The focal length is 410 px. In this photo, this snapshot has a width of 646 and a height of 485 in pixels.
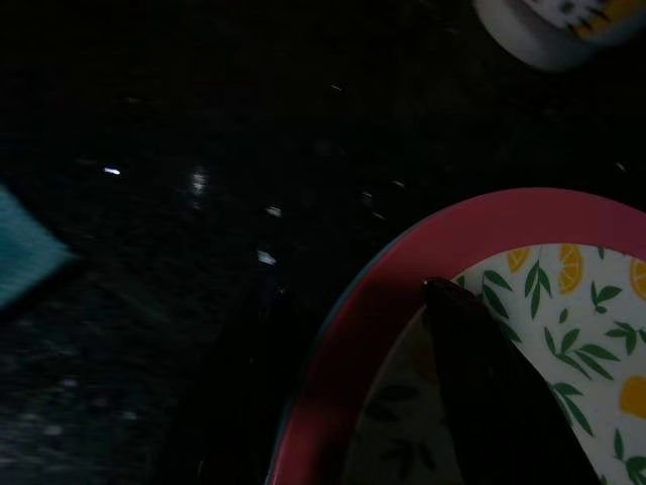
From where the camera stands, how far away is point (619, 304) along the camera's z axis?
136mm

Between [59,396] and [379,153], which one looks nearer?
[59,396]

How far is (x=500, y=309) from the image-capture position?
0.396 feet

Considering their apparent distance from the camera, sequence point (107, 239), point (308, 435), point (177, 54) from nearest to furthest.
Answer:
1. point (308, 435)
2. point (107, 239)
3. point (177, 54)

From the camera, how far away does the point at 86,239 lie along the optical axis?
0.113m

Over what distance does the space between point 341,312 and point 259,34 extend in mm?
118

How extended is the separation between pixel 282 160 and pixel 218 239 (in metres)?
0.037

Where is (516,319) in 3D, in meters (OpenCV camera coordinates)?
(0.058, 0.026, 0.122)

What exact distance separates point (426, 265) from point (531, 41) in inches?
5.60

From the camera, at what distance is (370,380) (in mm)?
98

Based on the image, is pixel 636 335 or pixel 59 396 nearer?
pixel 59 396

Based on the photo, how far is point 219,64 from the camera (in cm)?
14.8

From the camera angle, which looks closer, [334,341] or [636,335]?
[334,341]

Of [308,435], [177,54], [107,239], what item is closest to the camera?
[308,435]

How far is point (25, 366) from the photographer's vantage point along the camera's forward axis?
0.100 m

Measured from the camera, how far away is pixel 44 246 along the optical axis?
0.107m

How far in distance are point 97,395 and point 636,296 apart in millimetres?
171

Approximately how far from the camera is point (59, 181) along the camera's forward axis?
116 millimetres

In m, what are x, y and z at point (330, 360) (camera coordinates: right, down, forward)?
(0.001, 0.029, 0.094)

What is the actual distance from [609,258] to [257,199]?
12.2 centimetres

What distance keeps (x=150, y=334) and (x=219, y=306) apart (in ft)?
0.064

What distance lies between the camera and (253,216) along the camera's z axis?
0.429 ft

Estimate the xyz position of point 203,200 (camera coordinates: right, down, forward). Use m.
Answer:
(-0.038, -0.010, 0.128)
